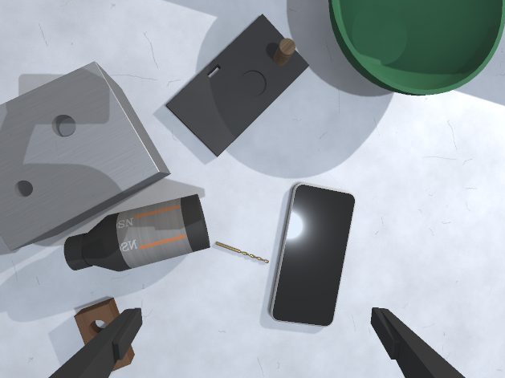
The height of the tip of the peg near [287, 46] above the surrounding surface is 1in.
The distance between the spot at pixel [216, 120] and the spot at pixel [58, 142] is 5in.
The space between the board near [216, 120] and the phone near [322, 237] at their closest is 3in.
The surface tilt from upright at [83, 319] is 89 deg.
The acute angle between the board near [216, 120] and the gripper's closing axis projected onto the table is 45 deg.
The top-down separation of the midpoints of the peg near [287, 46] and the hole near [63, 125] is 8in.
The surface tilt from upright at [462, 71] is 22 deg.
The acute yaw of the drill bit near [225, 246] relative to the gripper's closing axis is 22 deg.
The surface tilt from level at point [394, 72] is 43 deg.
